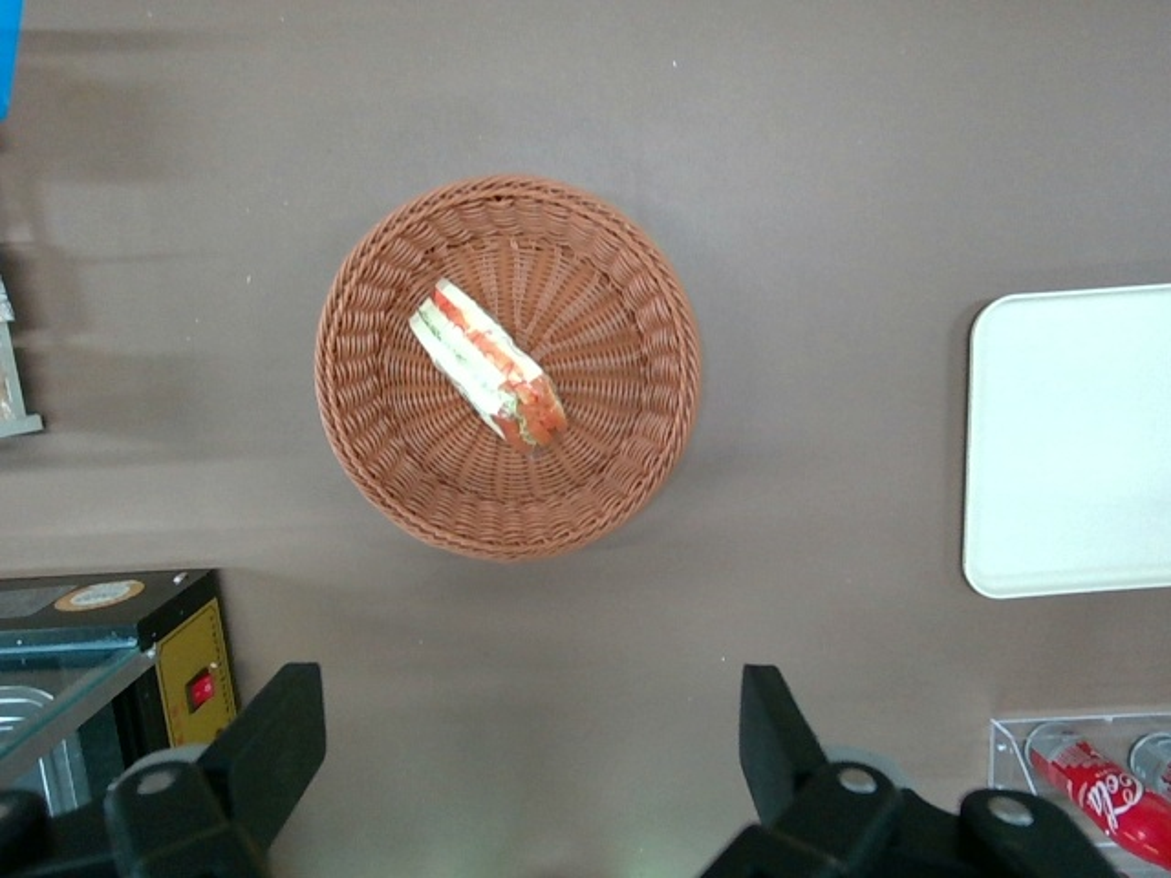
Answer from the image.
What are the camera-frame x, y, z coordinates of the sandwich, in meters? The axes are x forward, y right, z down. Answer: [0.486, -0.069, -0.059]
